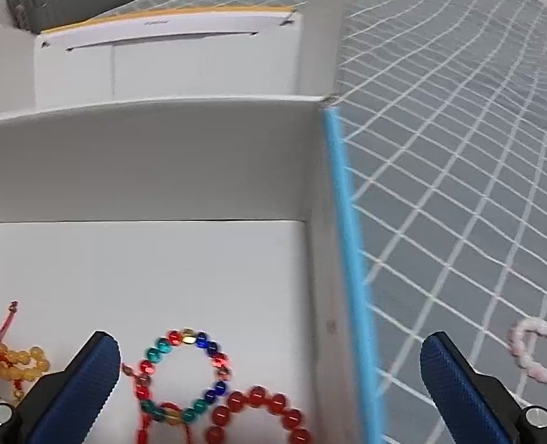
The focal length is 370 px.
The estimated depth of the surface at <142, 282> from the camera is 0.265 m.
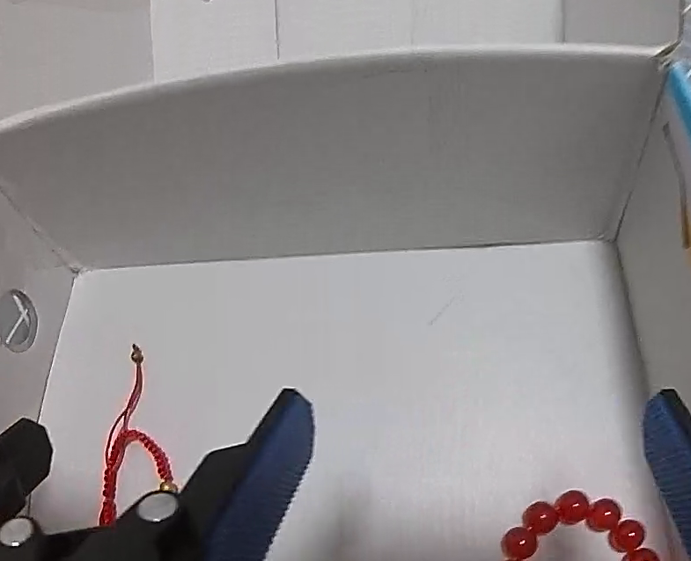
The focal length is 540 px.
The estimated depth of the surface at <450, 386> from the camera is 0.237 m.
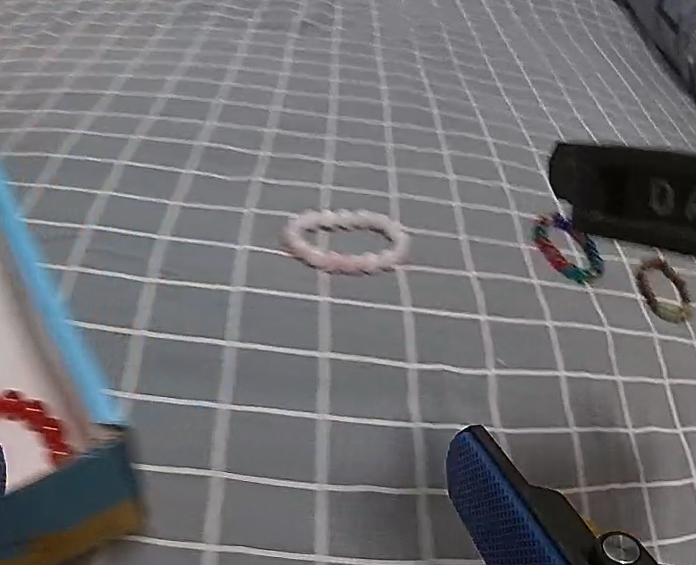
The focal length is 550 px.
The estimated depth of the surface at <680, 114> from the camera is 0.708 m.
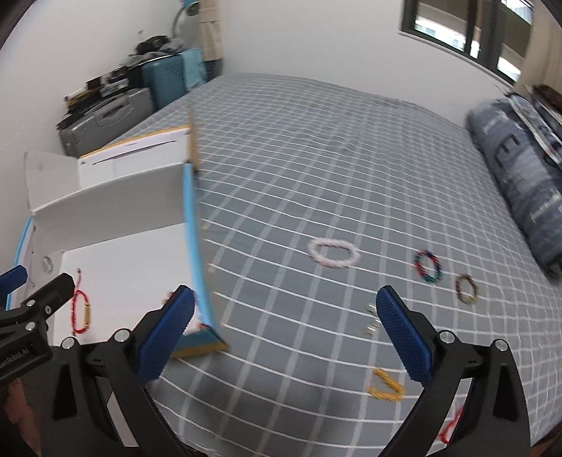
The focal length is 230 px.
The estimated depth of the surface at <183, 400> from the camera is 0.192 m.
